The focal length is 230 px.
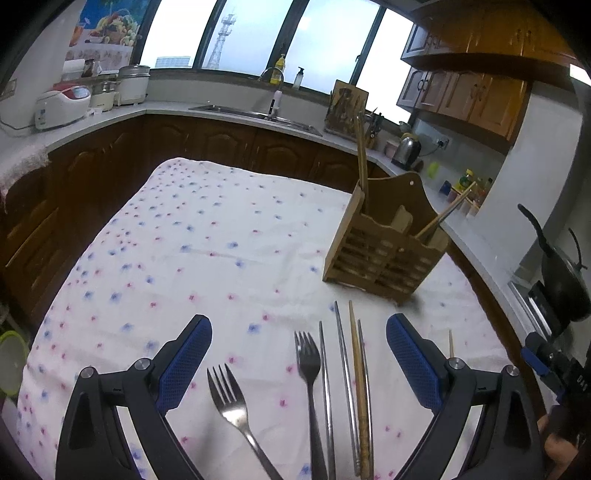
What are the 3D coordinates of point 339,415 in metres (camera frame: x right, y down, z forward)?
(0.045, 0.167, 0.192)

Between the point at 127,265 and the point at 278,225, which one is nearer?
the point at 127,265

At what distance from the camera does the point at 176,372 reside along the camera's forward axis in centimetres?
6.7

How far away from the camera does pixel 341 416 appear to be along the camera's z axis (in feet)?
0.629

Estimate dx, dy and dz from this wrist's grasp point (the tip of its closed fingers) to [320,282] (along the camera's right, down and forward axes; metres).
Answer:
(0.037, 0.010, 0.209)

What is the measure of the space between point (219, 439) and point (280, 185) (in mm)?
527

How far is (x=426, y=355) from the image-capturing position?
0.236 ft

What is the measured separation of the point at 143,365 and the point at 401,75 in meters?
2.574

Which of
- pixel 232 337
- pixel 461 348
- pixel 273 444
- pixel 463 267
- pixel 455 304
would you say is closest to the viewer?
pixel 273 444

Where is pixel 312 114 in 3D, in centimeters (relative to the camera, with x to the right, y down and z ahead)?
(13.9, -111.8, 164.6)

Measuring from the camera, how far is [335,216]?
51.8 centimetres

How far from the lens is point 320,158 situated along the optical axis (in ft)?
4.210

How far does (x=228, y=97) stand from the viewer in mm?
1500

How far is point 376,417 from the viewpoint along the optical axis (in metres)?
0.196

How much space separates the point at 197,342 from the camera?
0.088 m

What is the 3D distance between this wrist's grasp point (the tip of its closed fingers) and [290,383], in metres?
0.127

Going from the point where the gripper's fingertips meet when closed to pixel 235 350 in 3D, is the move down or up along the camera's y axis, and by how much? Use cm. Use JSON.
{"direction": "down", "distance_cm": 6.7}

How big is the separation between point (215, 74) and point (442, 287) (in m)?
2.014

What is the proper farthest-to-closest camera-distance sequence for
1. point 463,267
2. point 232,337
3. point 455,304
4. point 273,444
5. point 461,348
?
1. point 463,267
2. point 455,304
3. point 461,348
4. point 232,337
5. point 273,444

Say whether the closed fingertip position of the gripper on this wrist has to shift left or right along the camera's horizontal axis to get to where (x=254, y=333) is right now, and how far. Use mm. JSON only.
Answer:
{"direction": "left", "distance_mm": 45}

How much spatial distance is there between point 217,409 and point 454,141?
6.431ft

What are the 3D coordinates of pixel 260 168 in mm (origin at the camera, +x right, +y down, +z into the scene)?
(-208, -490, 1298)

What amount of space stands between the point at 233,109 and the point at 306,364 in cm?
184.9

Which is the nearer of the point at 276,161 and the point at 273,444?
the point at 273,444

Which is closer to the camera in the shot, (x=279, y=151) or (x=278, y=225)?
(x=278, y=225)

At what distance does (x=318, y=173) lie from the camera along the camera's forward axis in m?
1.342

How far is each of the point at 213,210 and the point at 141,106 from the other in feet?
4.687
